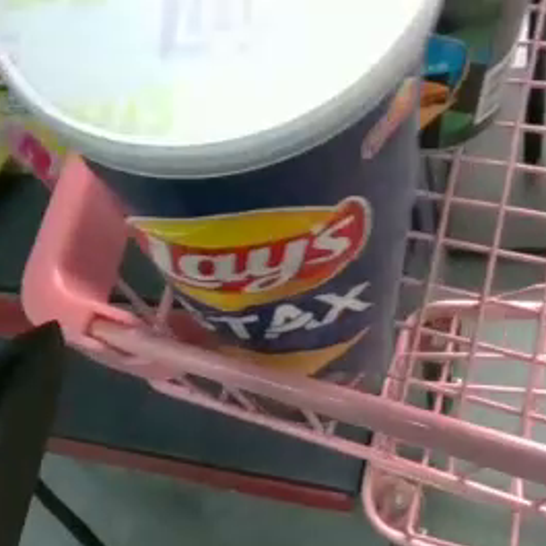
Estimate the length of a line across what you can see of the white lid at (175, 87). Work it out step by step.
Physical size ≈ 5.3 cm
Edges: (11, 87), (394, 87)
Size in the image = 394 - 11 = 383 px
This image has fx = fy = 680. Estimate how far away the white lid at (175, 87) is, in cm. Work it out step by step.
Depth = focal length * physical size / size in the image = 680 * 5.3 / 383 = 9.4 cm
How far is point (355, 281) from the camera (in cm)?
15.0
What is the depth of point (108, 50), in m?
0.093
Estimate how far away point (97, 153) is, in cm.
9.4
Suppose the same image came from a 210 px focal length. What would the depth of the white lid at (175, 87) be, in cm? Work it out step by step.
Depth = focal length * physical size / size in the image = 210 * 5.3 / 383 = 2.9 cm
